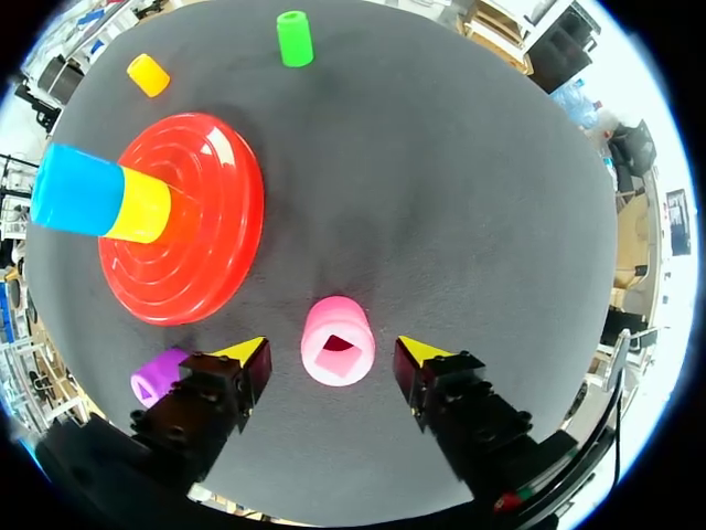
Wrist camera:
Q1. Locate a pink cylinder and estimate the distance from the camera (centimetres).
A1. (337,341), 10.5 centimeters

